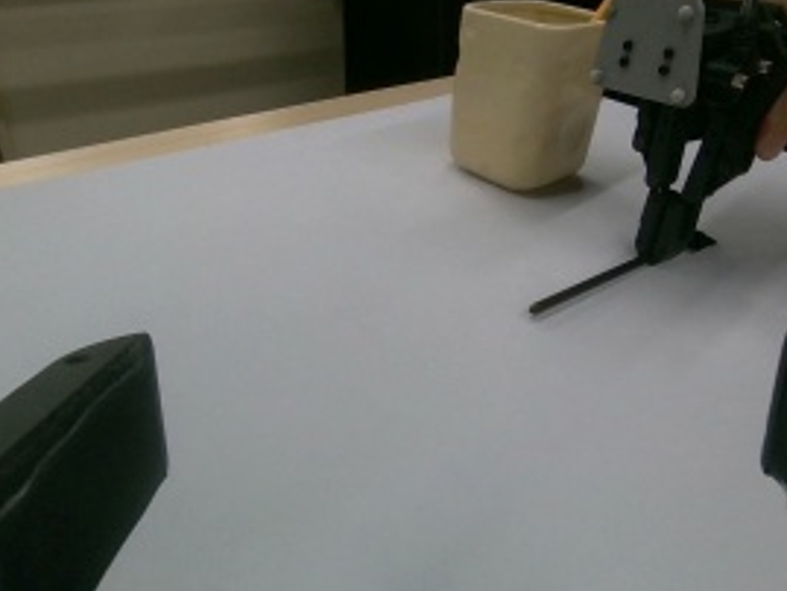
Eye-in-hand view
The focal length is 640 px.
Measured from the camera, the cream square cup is 0.397 m away.
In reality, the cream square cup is 0.097 m wide.
